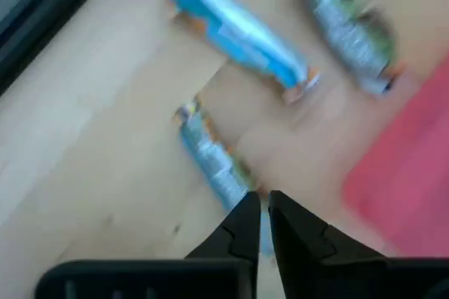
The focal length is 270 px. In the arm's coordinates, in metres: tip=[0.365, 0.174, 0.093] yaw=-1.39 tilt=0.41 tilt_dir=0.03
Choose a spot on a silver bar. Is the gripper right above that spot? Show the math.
Silver bar: pixel (234, 184)
Spot straight below the gripper: (245, 186)
Error right in the image ≈ -0.008 m
Error up in the image ≈ 0.001 m
Image right, in the arm's axes = (cos(yaw), sin(yaw)) = (cos(-1.39), sin(-1.39)) = (0.180, -0.984)
Image up, in the arm's axes = (-sin(yaw), cos(yaw)) = (0.984, 0.180)
Move = error right × image right + error up × image up = -0.008 × (0.180, -0.984) + 0.001 × (0.984, 0.180) = (0.000, 0.008) m
New position = tip + move = (0.365, 0.174) + (0.000, 0.008) = (0.365, 0.182) m
Length of the move = √(0.000² + 0.008²) = 0.008 m
Lined up (within 0.02 m)? 0.008 < 0.02, so yes
